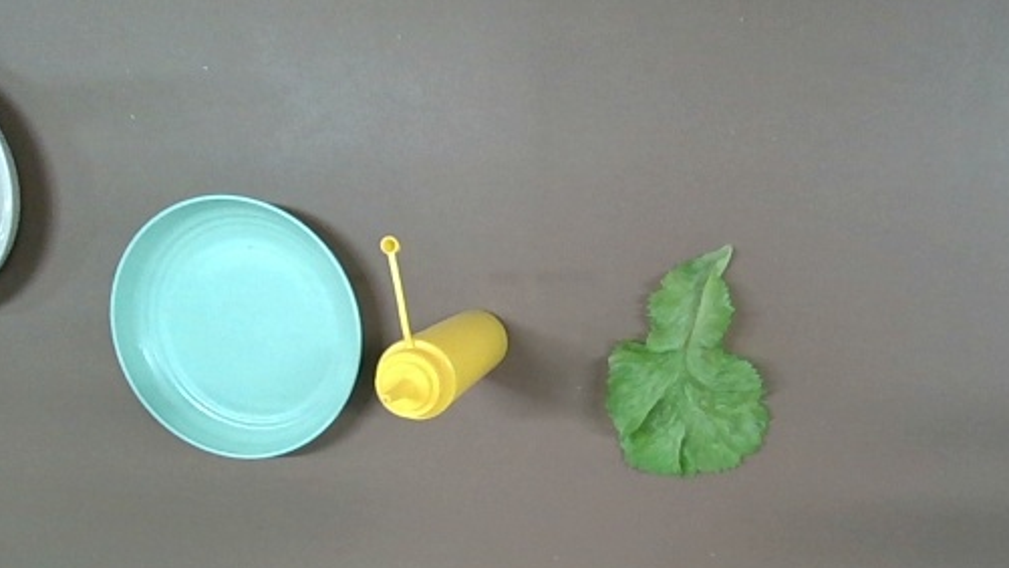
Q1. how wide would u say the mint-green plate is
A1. 19.8 cm

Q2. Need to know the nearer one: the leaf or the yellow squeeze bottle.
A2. The yellow squeeze bottle

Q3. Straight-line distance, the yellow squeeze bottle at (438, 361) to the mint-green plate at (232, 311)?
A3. 24.6 cm

